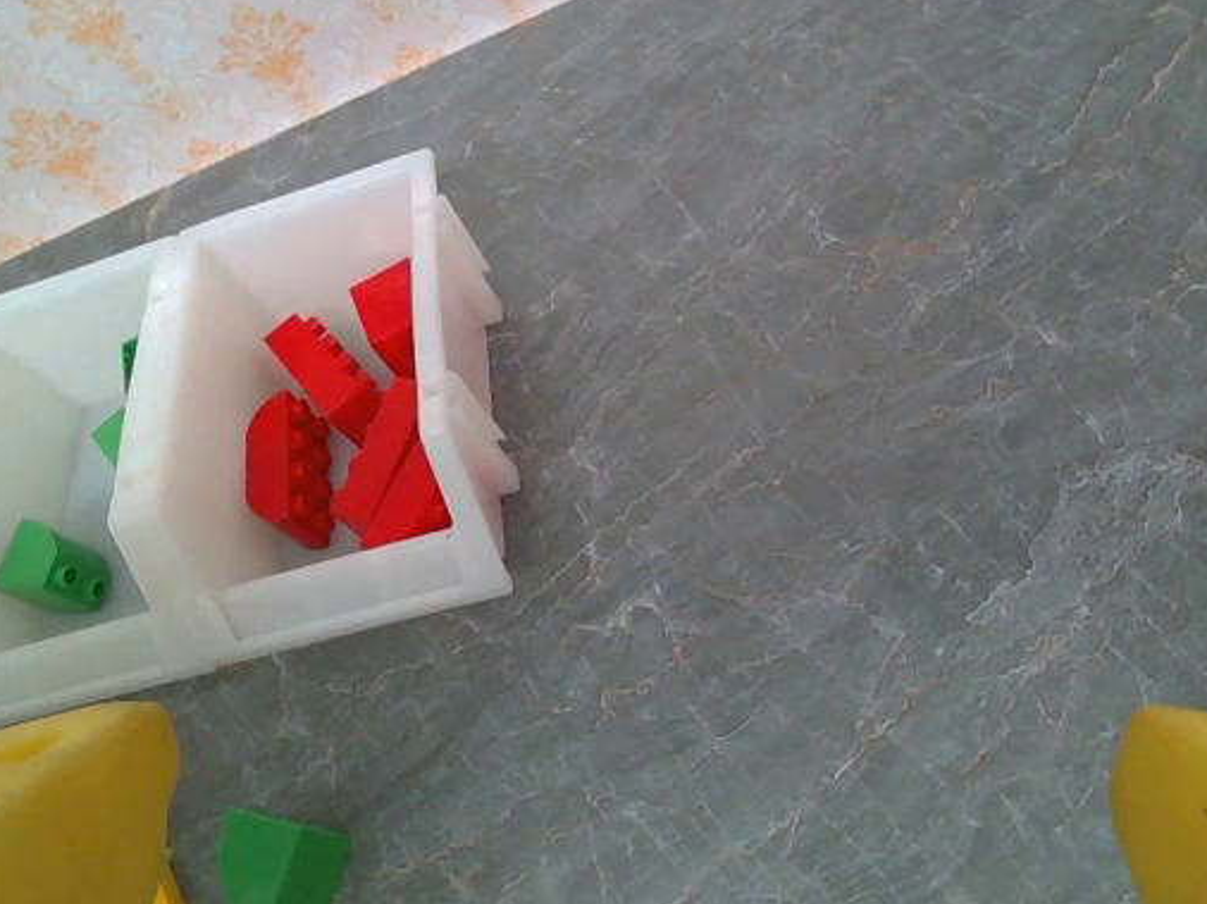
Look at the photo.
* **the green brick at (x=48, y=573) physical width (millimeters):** 29
